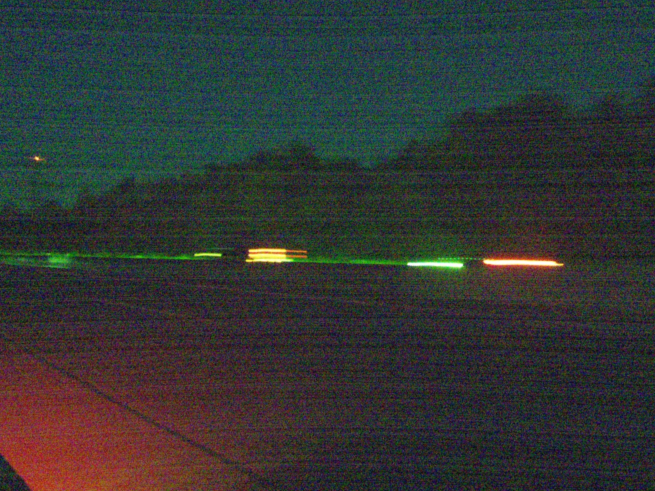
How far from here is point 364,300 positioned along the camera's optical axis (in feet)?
37.4

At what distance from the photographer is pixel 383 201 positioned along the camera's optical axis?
39.1m

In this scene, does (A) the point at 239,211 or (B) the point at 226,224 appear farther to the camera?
(B) the point at 226,224

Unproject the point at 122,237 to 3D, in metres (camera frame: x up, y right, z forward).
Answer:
(1.39, -34.66, 73.87)

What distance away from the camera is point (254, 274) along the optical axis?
16678 millimetres

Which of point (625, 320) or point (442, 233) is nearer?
point (625, 320)

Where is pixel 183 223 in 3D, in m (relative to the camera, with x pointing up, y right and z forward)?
(3.25, -22.51, 67.90)

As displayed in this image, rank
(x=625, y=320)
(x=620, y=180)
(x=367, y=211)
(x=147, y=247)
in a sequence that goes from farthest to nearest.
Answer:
(x=147, y=247) → (x=367, y=211) → (x=620, y=180) → (x=625, y=320)

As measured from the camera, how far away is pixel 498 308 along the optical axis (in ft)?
31.6

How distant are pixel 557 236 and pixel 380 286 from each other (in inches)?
903

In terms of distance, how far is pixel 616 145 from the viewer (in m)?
28.7

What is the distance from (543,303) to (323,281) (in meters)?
6.81

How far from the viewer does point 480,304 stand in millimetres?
10404

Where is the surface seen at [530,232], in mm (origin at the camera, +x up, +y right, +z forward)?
(901, 14201, 30240)

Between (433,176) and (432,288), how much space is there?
30570 millimetres

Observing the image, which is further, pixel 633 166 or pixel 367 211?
pixel 367 211

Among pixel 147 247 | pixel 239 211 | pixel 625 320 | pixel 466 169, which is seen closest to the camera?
pixel 625 320

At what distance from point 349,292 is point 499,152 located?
90.9 ft

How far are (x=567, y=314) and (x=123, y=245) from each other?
76.9m

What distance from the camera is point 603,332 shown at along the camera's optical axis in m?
6.88

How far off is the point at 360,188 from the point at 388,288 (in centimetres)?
3220

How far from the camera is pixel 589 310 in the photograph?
29.7 feet

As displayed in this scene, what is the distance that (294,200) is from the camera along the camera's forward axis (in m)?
46.9
